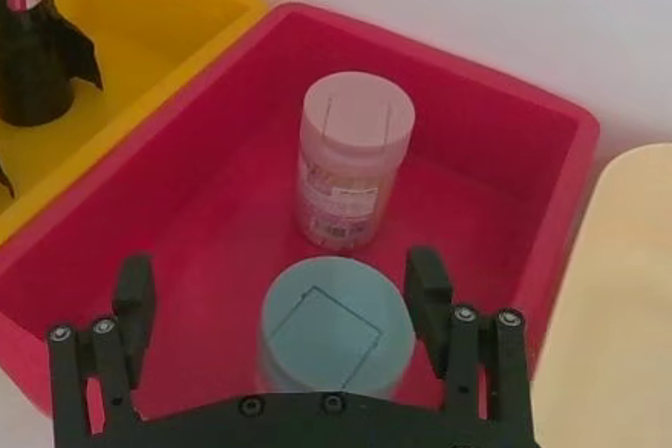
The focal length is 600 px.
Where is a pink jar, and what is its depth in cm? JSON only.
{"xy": [352, 161], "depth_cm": 25.8}
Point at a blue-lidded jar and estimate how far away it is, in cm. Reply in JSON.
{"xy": [329, 335], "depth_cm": 18.8}
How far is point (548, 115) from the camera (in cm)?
29.3
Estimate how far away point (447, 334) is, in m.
0.145
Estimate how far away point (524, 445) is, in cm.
9.9
